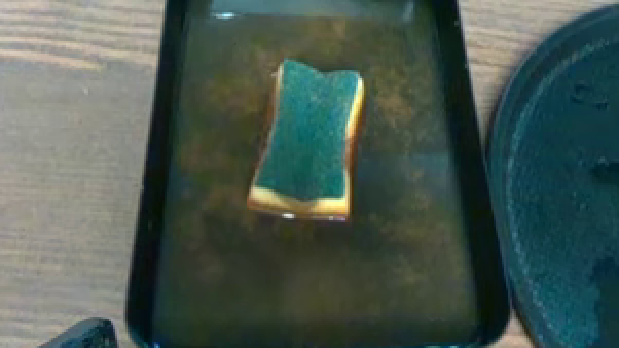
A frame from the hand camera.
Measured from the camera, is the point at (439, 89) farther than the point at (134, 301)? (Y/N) Y.
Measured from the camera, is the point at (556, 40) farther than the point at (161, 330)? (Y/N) Y.
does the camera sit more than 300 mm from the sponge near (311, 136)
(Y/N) Y.
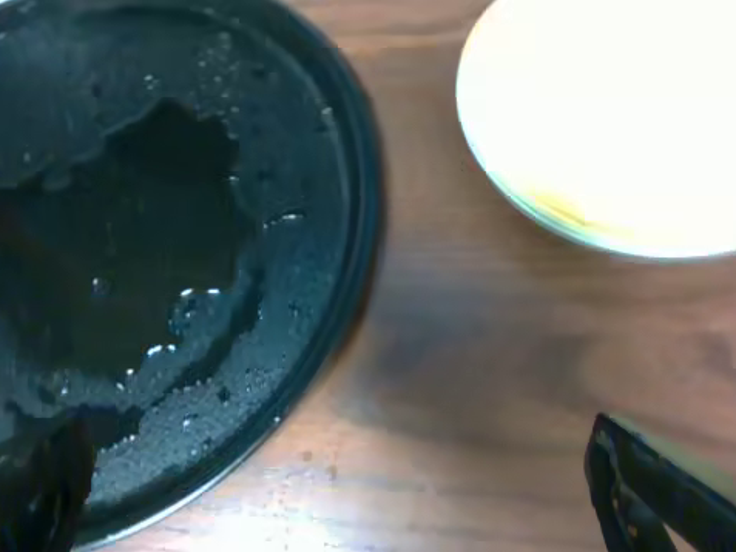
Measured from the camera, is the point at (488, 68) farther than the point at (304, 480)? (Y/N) Y.
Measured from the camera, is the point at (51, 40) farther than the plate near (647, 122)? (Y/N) Y.
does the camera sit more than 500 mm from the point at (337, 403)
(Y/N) N.
